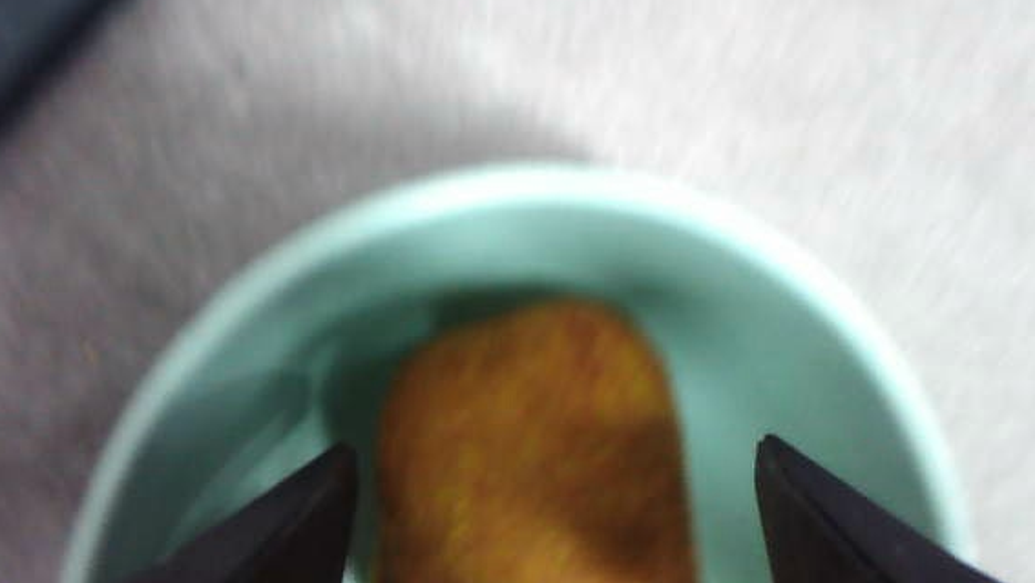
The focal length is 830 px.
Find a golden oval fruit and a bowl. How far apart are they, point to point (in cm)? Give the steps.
Golden oval fruit: at (537, 503), depth ≈ 11.9 cm
Bowl: at (820, 355), depth ≈ 12.7 cm
Offset in the image plane ≈ 4.8 cm
Depth offset = 12.7 - 11.9 = 0.8 cm
Total distance = √(offset in the image plane² + depth offset²) = √(4.8² + 0.8²) = 4.9 cm
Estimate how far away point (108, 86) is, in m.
0.16
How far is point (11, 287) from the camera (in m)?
0.15
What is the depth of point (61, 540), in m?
0.15
